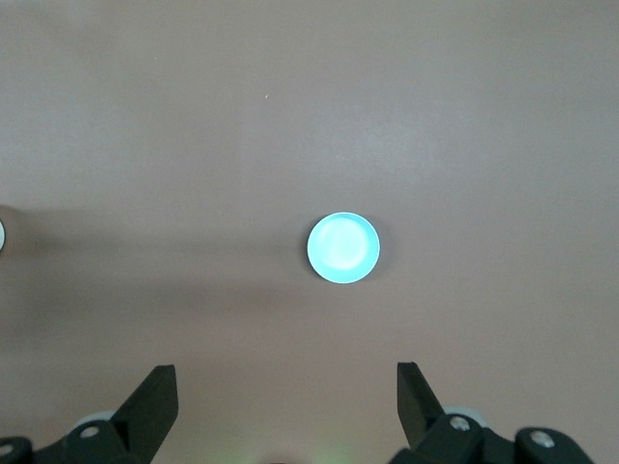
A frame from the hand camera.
1. i need the depth for the surface at (309, 338)
Give it in millimeters.
690 millimetres
2. The surface at (219, 159) — depth, in millimeters?
648 millimetres
3. Using depth, how far is the surface at (367, 243) from the surface at (284, 46), in millimeters?
356 millimetres
4. How far into the scene is the surface at (474, 79), counting from the camera, in millimeters?
621 millimetres
